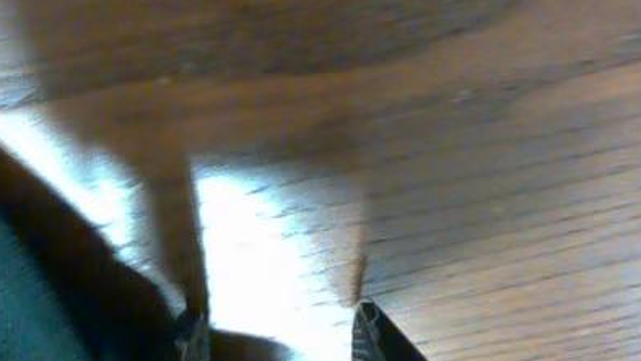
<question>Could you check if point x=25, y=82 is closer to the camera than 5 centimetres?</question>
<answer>no</answer>
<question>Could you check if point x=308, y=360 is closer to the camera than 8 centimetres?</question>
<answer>no</answer>
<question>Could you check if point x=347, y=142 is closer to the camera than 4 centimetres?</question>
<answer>no</answer>
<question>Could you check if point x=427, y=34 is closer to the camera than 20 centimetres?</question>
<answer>yes</answer>
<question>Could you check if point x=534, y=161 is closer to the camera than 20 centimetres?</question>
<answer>yes</answer>
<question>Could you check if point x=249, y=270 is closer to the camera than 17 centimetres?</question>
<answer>yes</answer>
